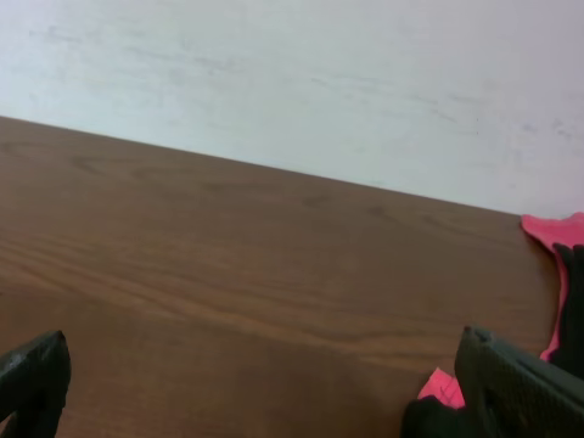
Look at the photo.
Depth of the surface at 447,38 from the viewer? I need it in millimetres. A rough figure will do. 509mm.
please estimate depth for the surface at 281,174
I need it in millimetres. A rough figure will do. 599mm.
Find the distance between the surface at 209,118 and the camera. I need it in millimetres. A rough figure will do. 586mm.
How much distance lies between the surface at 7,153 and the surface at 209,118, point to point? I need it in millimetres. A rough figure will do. 284mm.
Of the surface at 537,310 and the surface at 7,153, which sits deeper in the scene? The surface at 7,153.
